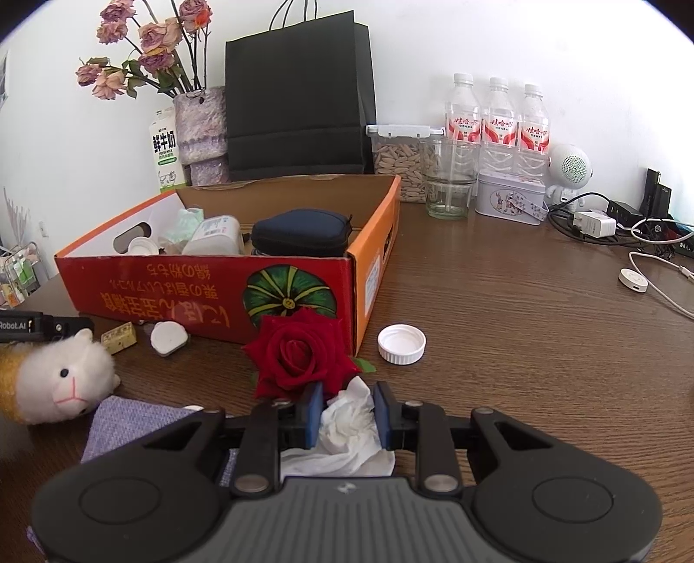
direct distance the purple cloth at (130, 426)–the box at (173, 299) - 10.0 cm
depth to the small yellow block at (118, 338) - 21.4 cm
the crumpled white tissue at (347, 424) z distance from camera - 12.1 cm
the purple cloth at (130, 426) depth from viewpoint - 13.9 cm
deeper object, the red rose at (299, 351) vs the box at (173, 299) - the box
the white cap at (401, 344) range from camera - 20.3 cm
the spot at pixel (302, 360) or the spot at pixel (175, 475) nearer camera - the spot at pixel (175, 475)
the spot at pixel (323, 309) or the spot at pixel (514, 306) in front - the spot at pixel (323, 309)
